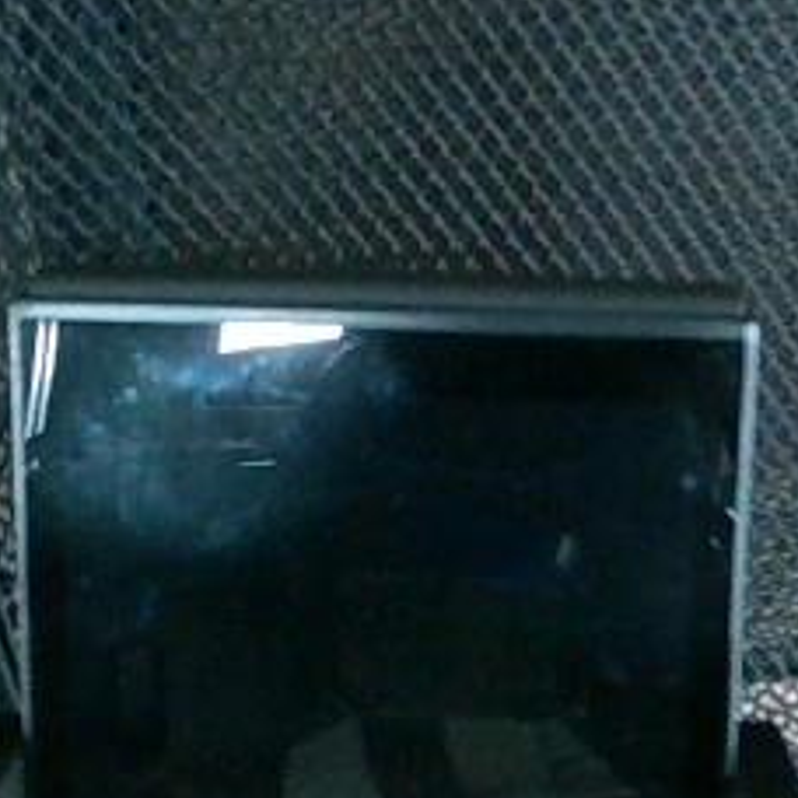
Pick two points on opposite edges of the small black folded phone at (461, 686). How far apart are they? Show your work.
Physical size ≈ 7.2 cm
Edge pixels: (27, 680), (738, 690)
Apparent size = √((738 − 27)² + (690 − 680)²) = 711 px
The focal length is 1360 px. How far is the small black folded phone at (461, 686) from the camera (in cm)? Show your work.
Depth = focal length × physical size / apparent size = 1360 × 7.2 / 711 = 13.8 cm
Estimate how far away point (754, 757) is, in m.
0.140
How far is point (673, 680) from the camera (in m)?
0.134
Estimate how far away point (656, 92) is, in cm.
28.4
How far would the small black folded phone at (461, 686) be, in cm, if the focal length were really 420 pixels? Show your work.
Depth = focal length × physical size / apparent size = 420 × 7.2 / 711 = 4.3 cm
